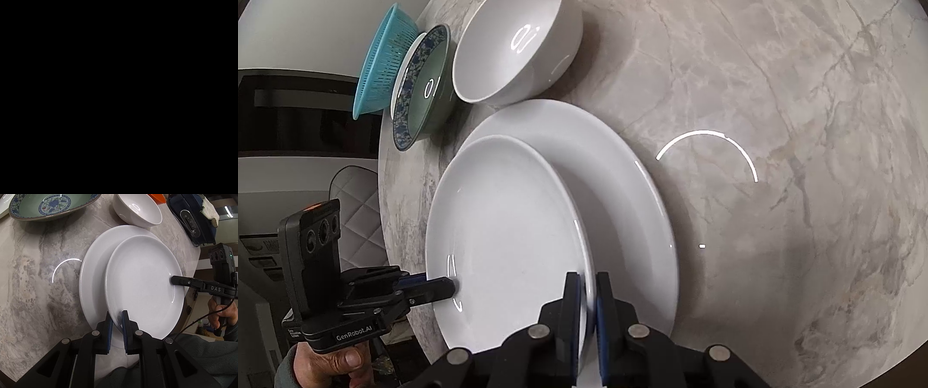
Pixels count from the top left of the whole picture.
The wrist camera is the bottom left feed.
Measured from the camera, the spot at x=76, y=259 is 13.5 cm away.
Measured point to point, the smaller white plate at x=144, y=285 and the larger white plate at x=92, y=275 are 8.9 cm apart.
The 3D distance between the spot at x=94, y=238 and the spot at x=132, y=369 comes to 30.5 cm.
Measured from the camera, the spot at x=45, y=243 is 10.7 cm away.
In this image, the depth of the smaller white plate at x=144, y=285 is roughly 16.8 cm.
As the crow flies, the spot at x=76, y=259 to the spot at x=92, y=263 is 3.2 cm.
